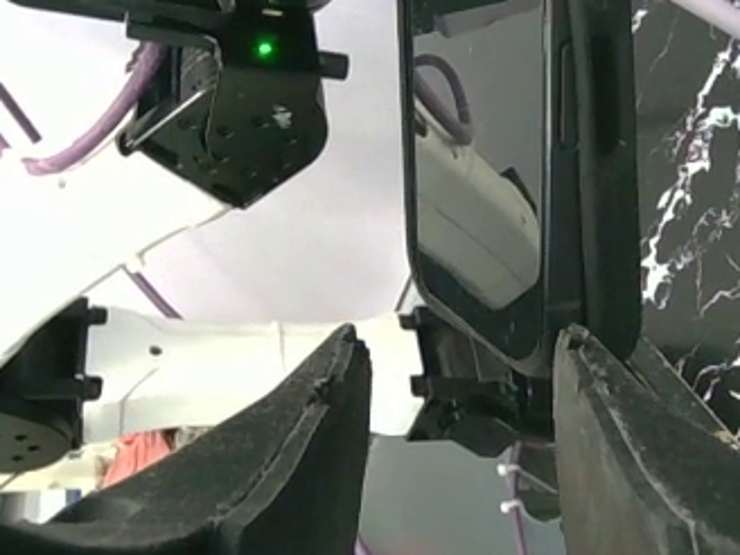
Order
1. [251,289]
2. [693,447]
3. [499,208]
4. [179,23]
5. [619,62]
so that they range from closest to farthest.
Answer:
[693,447] → [619,62] → [499,208] → [179,23] → [251,289]

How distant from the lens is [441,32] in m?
0.18

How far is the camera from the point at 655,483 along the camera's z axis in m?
0.08

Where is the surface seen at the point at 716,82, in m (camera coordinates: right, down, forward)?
(0.226, -0.127, 0.551)

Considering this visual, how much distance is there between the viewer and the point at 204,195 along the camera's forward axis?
1.233 feet

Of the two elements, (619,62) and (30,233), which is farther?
(30,233)

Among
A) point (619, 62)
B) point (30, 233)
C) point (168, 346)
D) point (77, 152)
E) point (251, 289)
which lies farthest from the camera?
point (251, 289)

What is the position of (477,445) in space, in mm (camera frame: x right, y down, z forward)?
(70, 109, 579)

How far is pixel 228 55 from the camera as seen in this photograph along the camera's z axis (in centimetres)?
31.5

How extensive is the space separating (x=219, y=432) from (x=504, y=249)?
0.08 m

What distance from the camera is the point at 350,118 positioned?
80.6cm

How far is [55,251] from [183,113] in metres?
0.10

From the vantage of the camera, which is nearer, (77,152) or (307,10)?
(307,10)

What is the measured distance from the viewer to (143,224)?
1.280ft

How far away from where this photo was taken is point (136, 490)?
0.274 feet

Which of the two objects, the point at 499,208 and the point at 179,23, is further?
the point at 179,23

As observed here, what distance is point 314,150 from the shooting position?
0.35 meters

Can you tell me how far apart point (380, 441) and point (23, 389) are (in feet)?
1.65

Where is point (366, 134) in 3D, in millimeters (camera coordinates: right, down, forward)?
(-2, -133, 820)

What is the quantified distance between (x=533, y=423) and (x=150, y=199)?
1.068 feet

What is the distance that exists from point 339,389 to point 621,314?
0.202ft

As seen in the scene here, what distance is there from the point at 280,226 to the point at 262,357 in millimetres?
331

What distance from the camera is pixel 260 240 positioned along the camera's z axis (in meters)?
0.85
